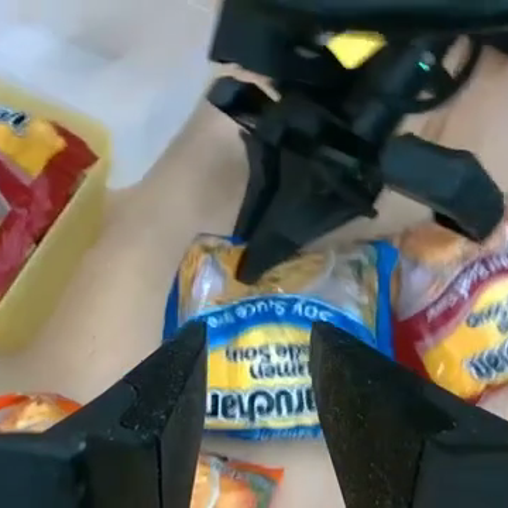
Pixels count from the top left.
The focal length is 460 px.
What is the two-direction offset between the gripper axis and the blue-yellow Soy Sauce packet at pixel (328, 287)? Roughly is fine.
5cm right; 5cm down.

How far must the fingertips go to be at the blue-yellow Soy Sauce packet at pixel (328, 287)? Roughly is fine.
Approx. 16cm.

